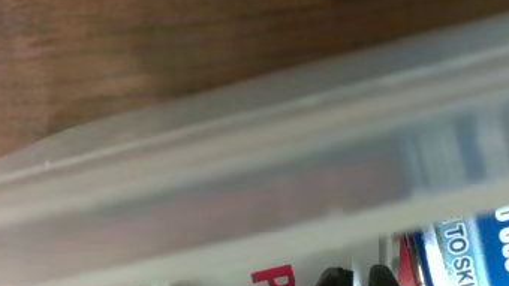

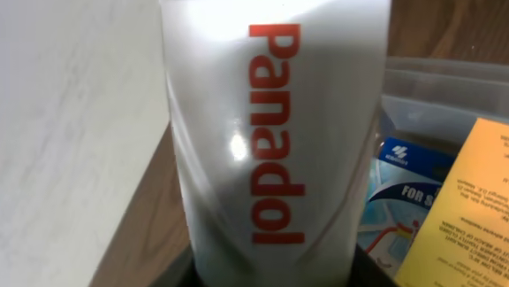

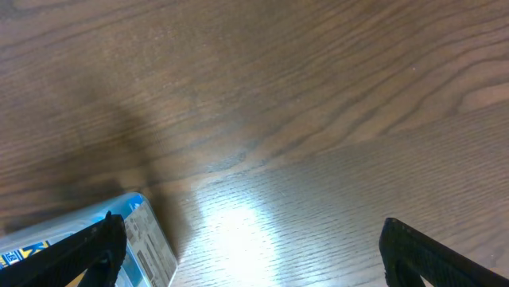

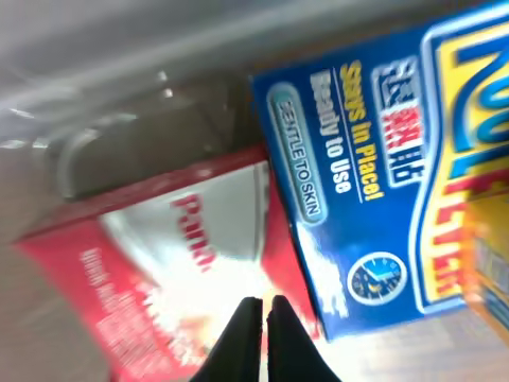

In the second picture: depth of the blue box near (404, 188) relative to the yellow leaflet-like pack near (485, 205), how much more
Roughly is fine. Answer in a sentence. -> Along the depth axis, the blue box near (404, 188) lies beyond the yellow leaflet-like pack near (485, 205) by 72mm.
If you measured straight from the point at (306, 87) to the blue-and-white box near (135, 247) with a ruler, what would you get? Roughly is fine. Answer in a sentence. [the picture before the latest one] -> The distance separating the point at (306, 87) and the blue-and-white box near (135, 247) is roughly 226mm.
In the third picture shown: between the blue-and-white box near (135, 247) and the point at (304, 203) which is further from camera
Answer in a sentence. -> Of the blue-and-white box near (135, 247) and the point at (304, 203), the more remote from the camera is the point at (304, 203).
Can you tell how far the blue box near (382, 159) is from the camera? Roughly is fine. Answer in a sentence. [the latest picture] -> The camera's distance to the blue box near (382, 159) comes out to 104mm.
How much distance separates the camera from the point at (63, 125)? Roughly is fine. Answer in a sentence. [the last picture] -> The range from the camera to the point at (63, 125) is 134mm.
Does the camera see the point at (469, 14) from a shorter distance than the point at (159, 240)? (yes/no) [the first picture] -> yes
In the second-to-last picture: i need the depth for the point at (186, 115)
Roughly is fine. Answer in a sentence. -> The point at (186, 115) has a depth from the camera of 275mm.
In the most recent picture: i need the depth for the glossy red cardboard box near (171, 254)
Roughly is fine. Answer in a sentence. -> In camera coordinates, the glossy red cardboard box near (171, 254) has a depth of 112mm.
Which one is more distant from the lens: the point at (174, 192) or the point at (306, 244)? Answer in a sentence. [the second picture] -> In terms of distance to the camera, between the point at (174, 192) and the point at (306, 244) the larger belongs to the point at (174, 192).
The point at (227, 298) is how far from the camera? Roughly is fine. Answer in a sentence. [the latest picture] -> The picture puts the point at (227, 298) at a depth of 117mm.
